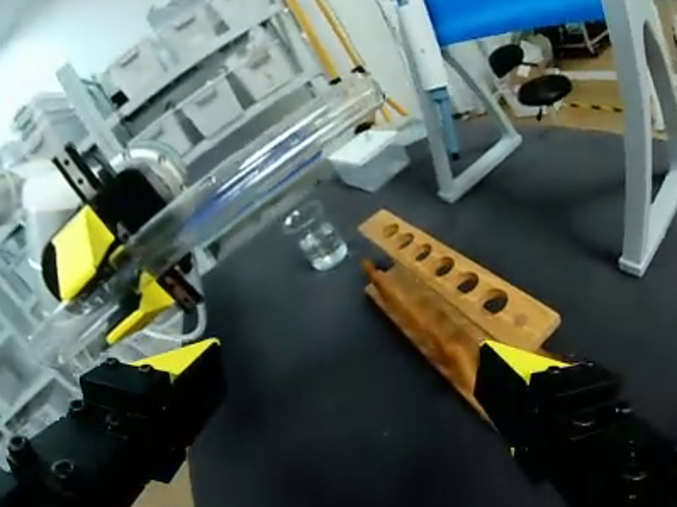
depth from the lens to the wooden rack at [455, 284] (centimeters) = 24.9
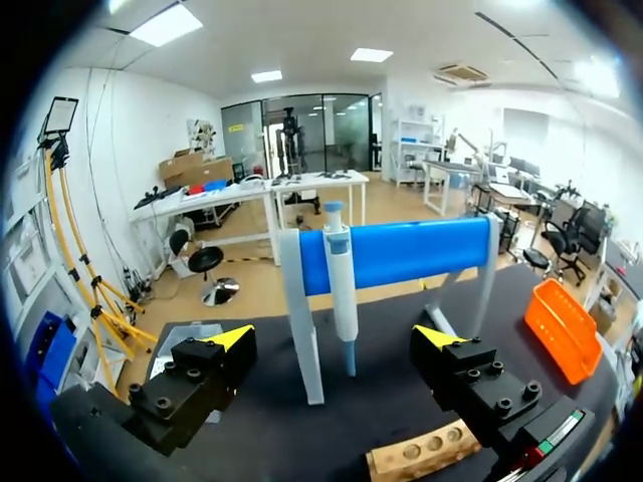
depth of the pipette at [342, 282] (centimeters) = 19.9
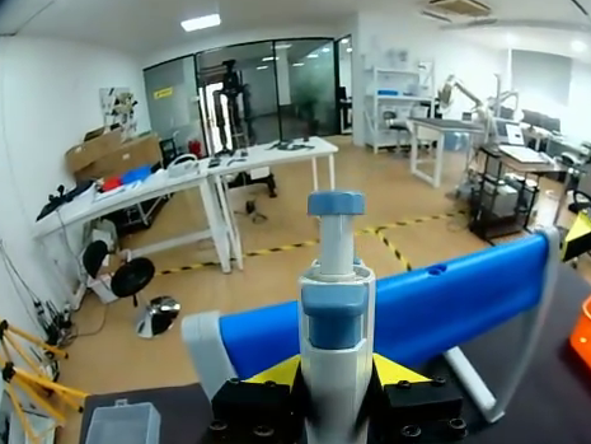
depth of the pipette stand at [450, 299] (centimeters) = 14.7
